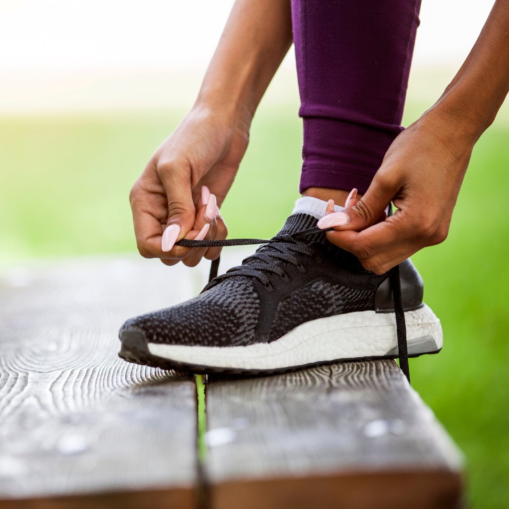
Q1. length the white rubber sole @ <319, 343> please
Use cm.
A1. roughly 24.6 centimeters

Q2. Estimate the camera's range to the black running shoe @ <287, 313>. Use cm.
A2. roughly 77.8 centimeters

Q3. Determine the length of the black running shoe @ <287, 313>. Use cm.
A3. roughly 25.4 centimeters

